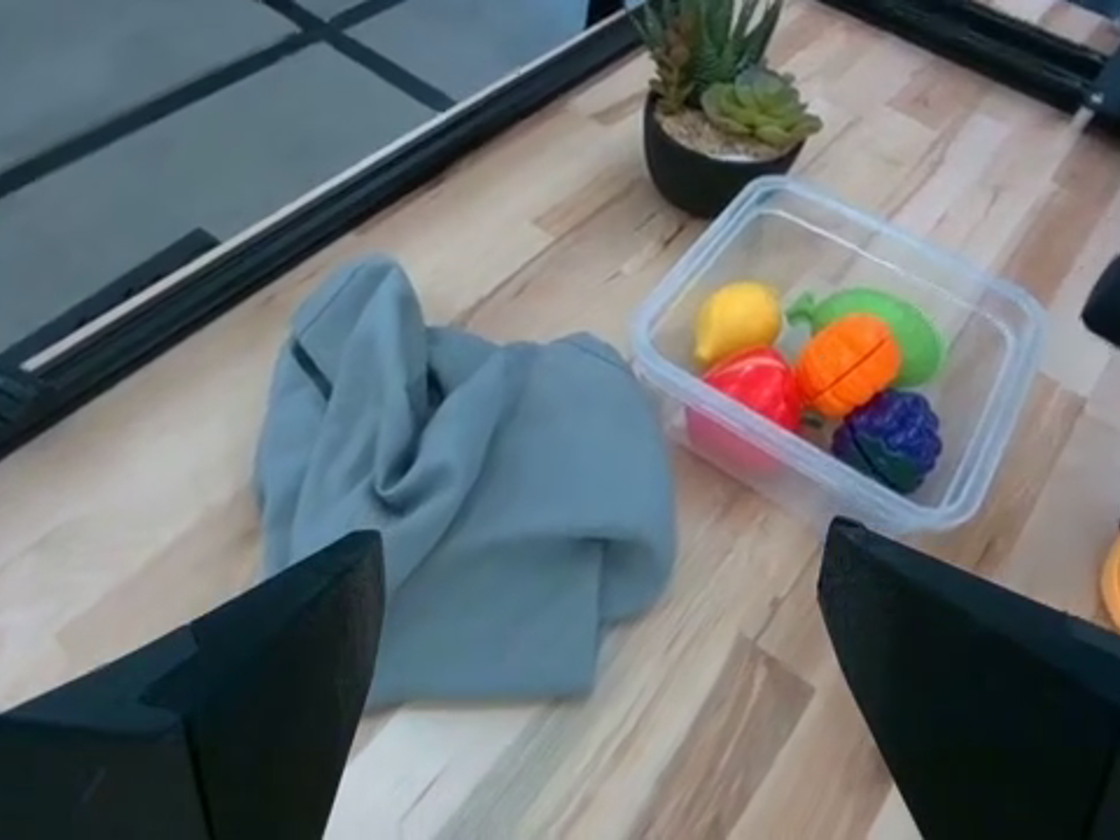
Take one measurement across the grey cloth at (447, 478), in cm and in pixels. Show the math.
Actual size ≈ 18.2 cm
Endpoints: (260, 488), (668, 468)
Apparent size = sqrt((668 - 260)^2 + (488 - 468)^2) = 408 px
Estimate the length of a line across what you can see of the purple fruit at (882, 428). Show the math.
Actual size ≈ 4.3 cm
Endpoints: (852, 411), (935, 458)
Apparent size = sqrt((935 - 852)^2 + (458 - 411)^2) = 95 px
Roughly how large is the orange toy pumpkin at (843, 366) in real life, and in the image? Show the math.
Actual size ≈ 5.2 cm
Endpoints: (803, 393), (891, 335)
Apparent size = sqrt((891 - 803)^2 + (393 - 335)^2) = 105 px
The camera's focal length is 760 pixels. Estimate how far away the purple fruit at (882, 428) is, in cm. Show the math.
Depth = focal length * actual size / apparent size = 760 * 4.3 / 95 = 34.4 cm
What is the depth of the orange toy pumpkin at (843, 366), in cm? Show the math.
Depth = focal length * actual size / apparent size = 760 * 5.2 / 105 = 37.6 cm
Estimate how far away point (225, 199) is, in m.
1.654
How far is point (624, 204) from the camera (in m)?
0.502
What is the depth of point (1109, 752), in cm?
5.8
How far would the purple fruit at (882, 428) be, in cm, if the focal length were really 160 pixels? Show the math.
Depth = focal length * actual size / apparent size = 160 * 4.3 / 95 = 7.2 cm
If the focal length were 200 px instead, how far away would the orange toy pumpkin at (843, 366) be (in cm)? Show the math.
Depth = focal length * actual size / apparent size = 200 * 5.2 / 105 = 9.9 cm
